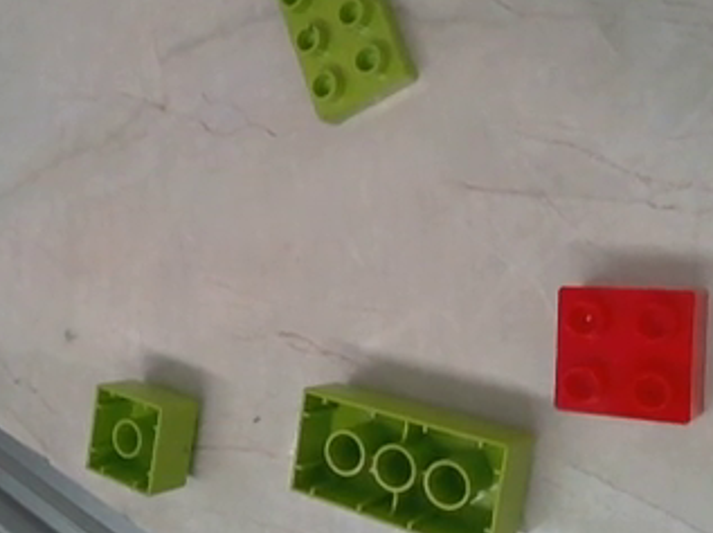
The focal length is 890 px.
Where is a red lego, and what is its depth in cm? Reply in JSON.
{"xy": [633, 342], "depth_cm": 21.2}
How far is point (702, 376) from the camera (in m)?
0.22
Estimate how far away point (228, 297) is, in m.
0.31
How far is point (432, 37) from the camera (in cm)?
26.1
